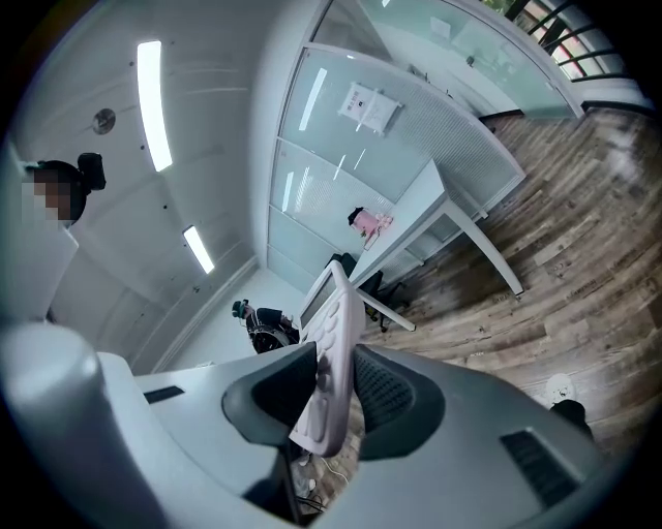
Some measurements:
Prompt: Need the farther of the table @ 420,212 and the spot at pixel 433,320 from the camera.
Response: The spot at pixel 433,320

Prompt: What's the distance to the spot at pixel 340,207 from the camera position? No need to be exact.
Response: Around 194cm

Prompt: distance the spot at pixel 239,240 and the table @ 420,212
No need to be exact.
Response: Around 425cm

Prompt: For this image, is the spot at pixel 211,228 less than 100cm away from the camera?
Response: No

